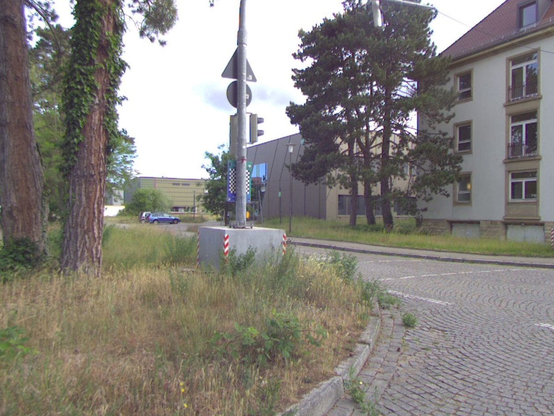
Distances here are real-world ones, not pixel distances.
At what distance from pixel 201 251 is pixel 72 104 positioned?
155 inches

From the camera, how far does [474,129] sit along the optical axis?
3143cm

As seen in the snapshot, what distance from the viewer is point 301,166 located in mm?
32988

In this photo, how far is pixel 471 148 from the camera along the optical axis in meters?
31.6

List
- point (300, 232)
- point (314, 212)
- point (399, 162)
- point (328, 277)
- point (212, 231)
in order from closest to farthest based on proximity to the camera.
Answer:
point (328, 277) → point (212, 231) → point (300, 232) → point (399, 162) → point (314, 212)

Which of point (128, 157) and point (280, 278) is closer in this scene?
point (280, 278)

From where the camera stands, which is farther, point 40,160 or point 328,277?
point 40,160

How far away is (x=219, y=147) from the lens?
38448mm

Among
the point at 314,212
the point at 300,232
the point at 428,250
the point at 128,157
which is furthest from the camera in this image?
the point at 314,212

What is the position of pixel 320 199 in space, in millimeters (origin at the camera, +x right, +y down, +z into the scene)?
(4520, -851, 46840)

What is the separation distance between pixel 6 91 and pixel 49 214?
7.31 feet

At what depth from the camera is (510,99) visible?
2919 centimetres

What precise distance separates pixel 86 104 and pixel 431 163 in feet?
102

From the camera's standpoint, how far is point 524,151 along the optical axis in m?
28.6

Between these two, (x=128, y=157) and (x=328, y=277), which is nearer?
(x=328, y=277)

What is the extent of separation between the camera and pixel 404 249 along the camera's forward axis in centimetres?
1814

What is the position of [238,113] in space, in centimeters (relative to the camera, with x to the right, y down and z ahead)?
(-82, -192, 946)

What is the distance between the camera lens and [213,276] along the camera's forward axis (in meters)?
7.85

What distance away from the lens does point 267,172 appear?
2235 inches

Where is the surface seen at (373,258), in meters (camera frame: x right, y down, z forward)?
(3.16, 1.57, 14.86)

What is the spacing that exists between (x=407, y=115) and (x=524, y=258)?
61.6 ft

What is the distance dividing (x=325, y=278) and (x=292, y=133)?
4508cm

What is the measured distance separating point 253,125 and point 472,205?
1026 inches
